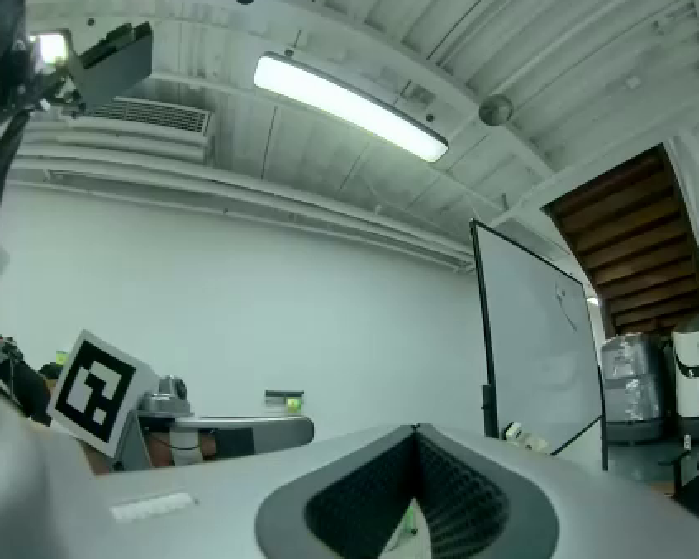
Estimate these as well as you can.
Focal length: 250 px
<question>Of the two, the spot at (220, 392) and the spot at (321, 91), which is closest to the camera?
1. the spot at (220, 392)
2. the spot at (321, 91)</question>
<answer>2</answer>
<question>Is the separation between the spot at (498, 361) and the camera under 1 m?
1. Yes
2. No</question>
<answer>1</answer>
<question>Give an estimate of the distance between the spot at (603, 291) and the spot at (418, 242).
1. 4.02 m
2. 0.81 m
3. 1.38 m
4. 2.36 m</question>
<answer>4</answer>
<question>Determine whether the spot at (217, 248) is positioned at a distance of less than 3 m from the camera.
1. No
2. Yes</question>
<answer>2</answer>
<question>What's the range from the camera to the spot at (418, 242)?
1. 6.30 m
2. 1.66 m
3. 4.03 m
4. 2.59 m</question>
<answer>4</answer>
